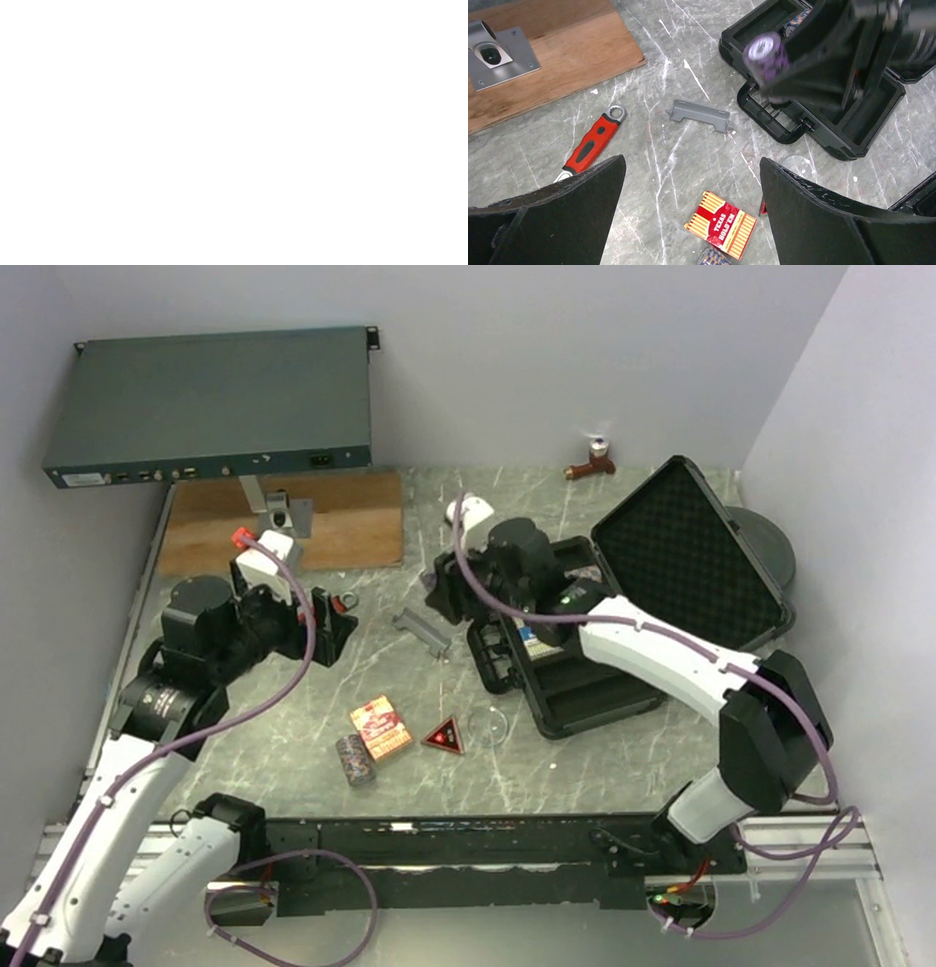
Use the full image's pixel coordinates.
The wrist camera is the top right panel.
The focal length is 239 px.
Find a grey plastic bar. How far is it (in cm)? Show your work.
Pixel: (699, 115)
Endpoints: (671, 109), (729, 122)
Size in the image = √((729 − 671)² + (122 − 109)²) = 59 px
True size ≈ 10.7 cm
Depth = focal length × true size ÷ size in the image = 239 × 10.7 ÷ 59 = 43.3 cm
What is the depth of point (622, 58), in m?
0.439
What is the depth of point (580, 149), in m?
0.368
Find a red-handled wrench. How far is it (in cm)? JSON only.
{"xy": [586, 146], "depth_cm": 37.1}
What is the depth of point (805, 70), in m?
0.211
